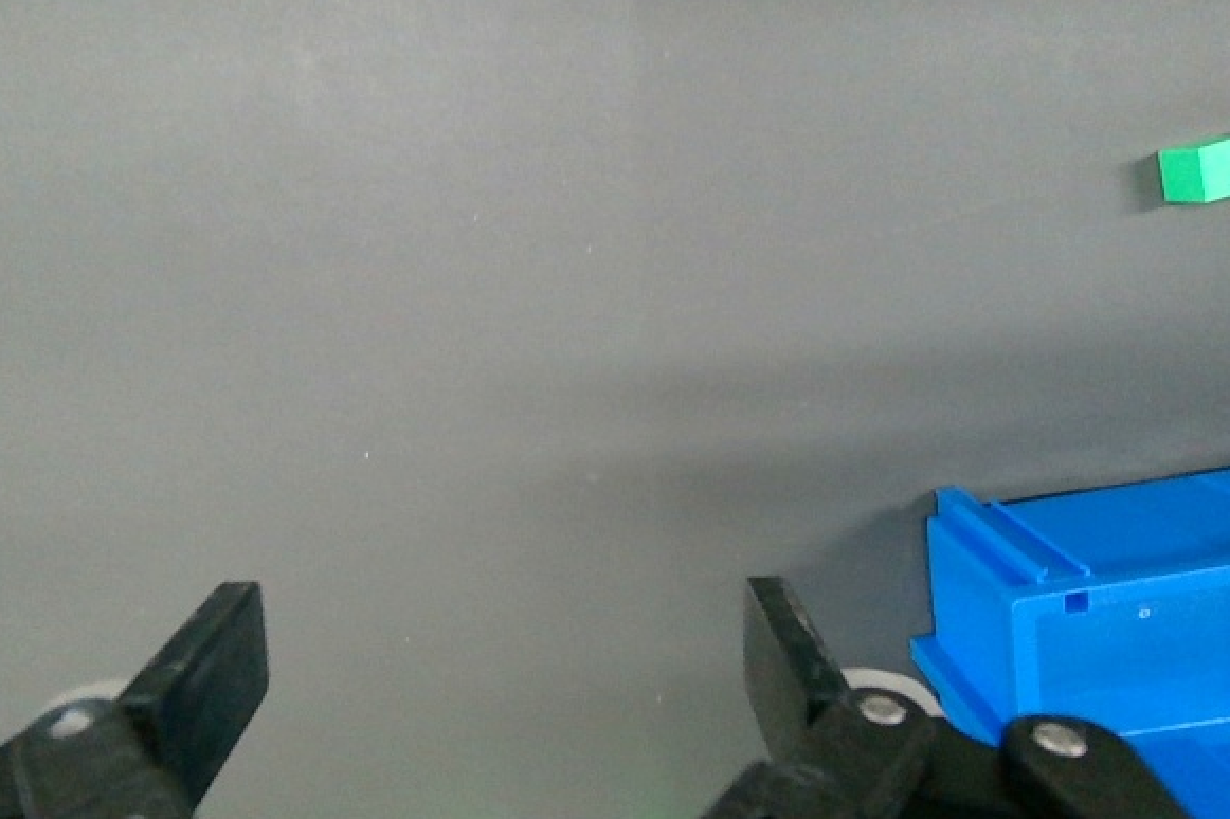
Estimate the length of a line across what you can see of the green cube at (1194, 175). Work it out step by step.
Real span ≈ 3.7 cm
Endpoints: (1194, 144), (1194, 202)
Span in the image = 202 - 144 = 58 px
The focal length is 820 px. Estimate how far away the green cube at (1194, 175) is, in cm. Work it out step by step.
Depth = focal length × real span / span in the image = 820 × 3.7 / 58 = 52.3 cm
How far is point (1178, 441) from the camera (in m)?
0.58
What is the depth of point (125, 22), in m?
0.53
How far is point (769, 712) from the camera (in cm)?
13.5
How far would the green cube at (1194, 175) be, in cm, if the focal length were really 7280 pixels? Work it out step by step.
Depth = focal length × real span / span in the image = 7280 × 3.7 / 58 = 464.4 cm
